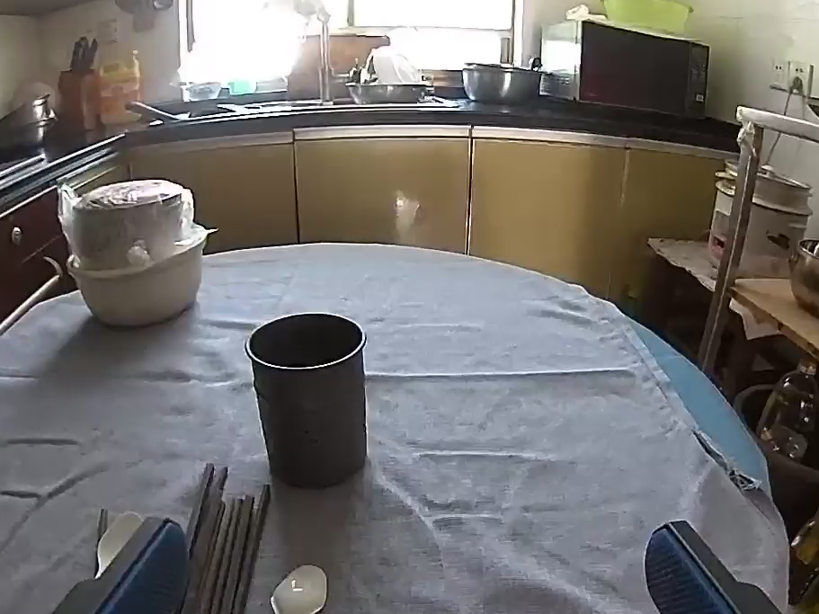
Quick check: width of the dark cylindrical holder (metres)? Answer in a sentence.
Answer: It measures about 0.073 m.
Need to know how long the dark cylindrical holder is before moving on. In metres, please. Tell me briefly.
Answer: close to 0.126 m
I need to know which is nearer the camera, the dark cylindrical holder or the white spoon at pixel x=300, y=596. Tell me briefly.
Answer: The white spoon, by the look of it.
